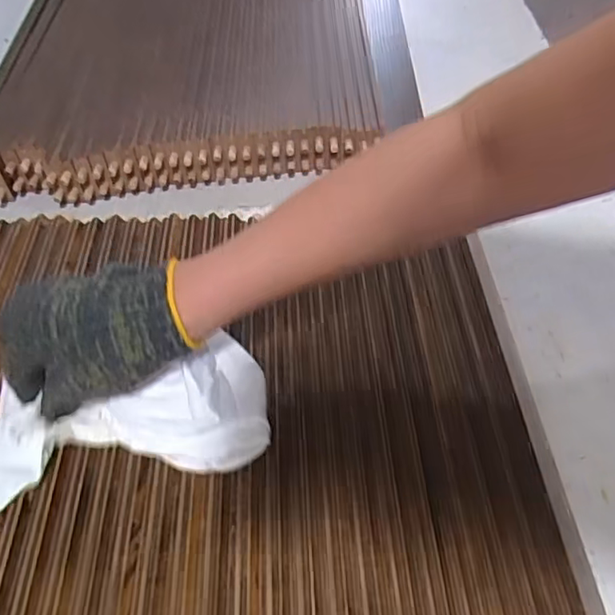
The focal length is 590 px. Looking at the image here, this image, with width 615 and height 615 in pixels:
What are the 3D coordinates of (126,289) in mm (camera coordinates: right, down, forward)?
(-107, -11, 348)

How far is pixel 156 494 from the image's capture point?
1.183 ft

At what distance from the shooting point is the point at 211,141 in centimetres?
61.0

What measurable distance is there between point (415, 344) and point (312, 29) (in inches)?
22.77

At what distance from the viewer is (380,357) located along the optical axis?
41.4 centimetres

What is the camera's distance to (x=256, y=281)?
344 millimetres

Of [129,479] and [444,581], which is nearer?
[444,581]

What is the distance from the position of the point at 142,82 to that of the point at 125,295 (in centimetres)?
42.8

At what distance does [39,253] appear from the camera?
51.2 centimetres

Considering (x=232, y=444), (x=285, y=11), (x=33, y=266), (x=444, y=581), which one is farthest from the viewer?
(x=285, y=11)

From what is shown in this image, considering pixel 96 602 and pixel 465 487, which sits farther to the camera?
pixel 465 487

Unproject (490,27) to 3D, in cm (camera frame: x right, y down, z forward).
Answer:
(28.2, -43.0, 92.5)

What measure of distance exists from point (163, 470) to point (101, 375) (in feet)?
0.25

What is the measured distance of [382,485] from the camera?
363 millimetres

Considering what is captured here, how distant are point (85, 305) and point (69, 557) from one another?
0.15 m

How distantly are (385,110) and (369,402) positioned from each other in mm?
647

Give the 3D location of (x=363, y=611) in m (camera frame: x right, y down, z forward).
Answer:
(0.030, 0.166, 0.315)

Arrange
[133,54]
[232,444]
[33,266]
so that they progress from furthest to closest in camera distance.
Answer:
1. [133,54]
2. [33,266]
3. [232,444]

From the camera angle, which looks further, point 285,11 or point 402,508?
point 285,11

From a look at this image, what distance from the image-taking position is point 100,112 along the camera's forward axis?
644 millimetres

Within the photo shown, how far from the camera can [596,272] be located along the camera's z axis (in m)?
0.53

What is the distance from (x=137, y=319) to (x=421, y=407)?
19.6cm

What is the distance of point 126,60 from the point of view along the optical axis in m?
0.70
